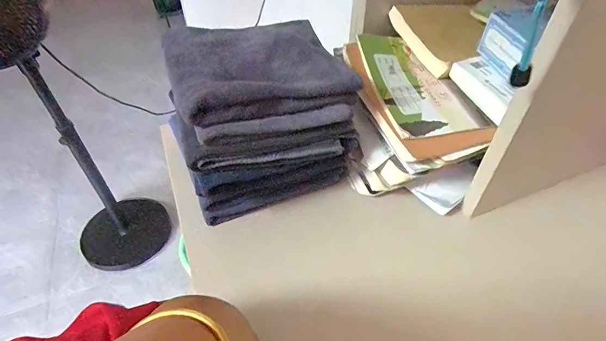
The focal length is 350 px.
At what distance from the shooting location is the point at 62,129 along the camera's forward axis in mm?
1208

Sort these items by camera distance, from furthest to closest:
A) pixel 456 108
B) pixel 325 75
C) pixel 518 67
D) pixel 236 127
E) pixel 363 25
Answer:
pixel 363 25 → pixel 456 108 → pixel 325 75 → pixel 236 127 → pixel 518 67

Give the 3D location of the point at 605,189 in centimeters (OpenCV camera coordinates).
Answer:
(37.1, 2.3, 43.4)

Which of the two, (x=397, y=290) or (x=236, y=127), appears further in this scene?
(x=397, y=290)

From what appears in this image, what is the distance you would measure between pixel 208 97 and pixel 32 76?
947 mm

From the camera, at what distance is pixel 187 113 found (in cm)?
31.7

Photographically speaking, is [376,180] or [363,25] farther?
[363,25]

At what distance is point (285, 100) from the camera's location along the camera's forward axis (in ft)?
1.125

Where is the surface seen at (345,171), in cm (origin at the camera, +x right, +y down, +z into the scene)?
(5.0, 0.2, 41.8)

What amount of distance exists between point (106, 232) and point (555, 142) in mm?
1361

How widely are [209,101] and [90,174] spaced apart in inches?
55.57

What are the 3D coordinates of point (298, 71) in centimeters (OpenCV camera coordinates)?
(-0.4, -10.2, 36.7)

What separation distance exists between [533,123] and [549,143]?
0.110 feet

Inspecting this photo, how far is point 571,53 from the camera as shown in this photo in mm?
427

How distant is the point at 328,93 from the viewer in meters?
0.351

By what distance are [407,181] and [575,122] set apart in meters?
0.249

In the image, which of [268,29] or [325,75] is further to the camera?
[268,29]

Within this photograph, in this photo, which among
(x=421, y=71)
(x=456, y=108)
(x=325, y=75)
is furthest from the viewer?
(x=421, y=71)

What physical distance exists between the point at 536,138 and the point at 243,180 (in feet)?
1.280

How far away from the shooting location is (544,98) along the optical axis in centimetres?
45.4

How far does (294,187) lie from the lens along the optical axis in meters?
0.397

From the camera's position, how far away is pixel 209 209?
0.378m

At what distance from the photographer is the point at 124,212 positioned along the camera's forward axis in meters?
1.297
